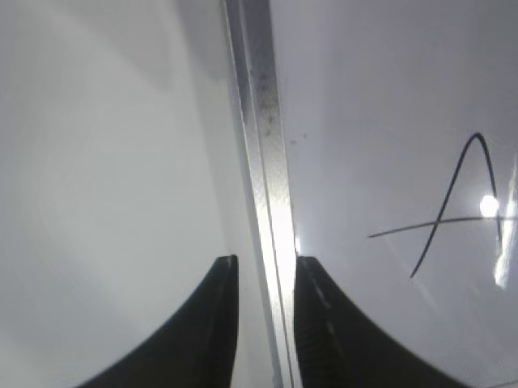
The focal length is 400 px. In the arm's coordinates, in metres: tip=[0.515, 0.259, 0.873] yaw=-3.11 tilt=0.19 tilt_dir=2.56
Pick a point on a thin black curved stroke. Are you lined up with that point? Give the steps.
Thin black curved stroke: pixel (477, 137)
Going straight down, the gripper lands at: (241, 183)
Error right in the image ≈ 0.114 m
Error up in the image ≈ 0.017 m
Image right, in the arm's axes = (cos(yaw), sin(yaw)) = (cos(-3.11), sin(-3.11)) = (-1.000, -0.032)
Image up, in the arm's axes = (-sin(yaw), cos(yaw)) = (0.032, -1.000)
Move = error right * image right + error up * image up = 0.114 * (-1.000, -0.032) + 0.017 * (0.032, -1.000) = (-0.113, -0.021) m
Target = tip + move = (0.515, 0.259) + (-0.113, -0.021) = (0.402, 0.238) m
Distance to move = sqrt((-0.113)^2 + (-0.021)^2) = 0.115 m
Lined up (within 0.02 m)? 0.115 >= 0.02, so no
